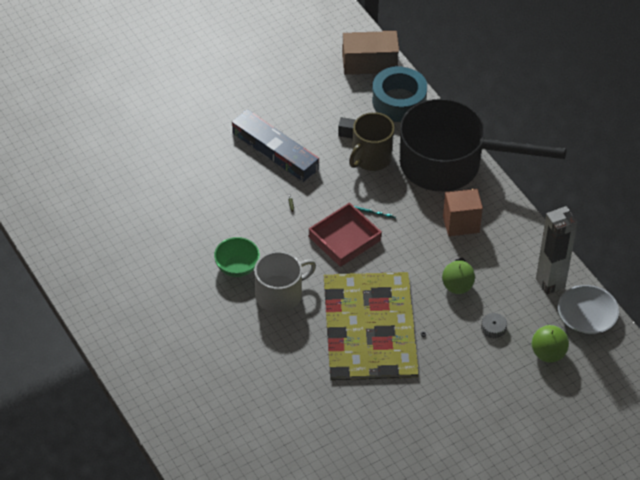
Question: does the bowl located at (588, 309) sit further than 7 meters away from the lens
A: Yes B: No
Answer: B

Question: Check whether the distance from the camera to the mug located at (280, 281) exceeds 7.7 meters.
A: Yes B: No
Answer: B

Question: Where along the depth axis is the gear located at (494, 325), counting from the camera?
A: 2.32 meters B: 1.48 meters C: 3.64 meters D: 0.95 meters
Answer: C

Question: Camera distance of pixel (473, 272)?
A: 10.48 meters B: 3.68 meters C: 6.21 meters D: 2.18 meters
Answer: B

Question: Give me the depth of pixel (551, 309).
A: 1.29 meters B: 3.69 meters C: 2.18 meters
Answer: B

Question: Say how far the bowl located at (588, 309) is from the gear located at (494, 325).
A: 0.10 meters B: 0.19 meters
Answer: B

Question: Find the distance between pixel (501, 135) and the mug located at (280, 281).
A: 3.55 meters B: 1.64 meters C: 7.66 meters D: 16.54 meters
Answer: B

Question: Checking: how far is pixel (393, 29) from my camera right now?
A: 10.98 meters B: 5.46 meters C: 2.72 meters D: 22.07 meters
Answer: B

